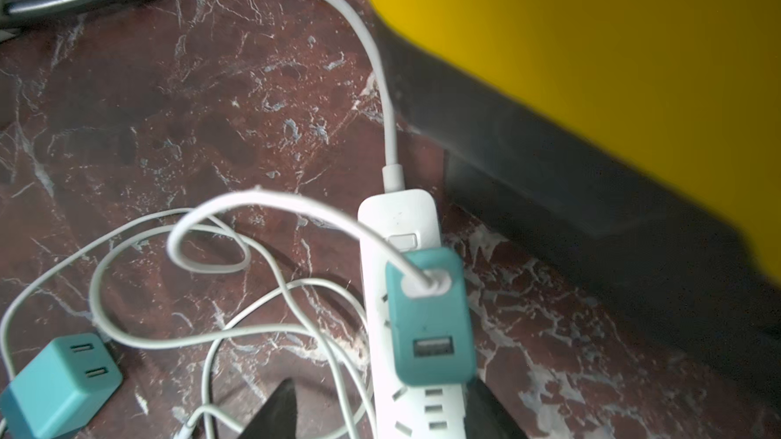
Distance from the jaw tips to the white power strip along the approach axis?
0.8 in
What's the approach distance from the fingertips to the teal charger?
0.3 in
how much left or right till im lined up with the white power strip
0.6 in right
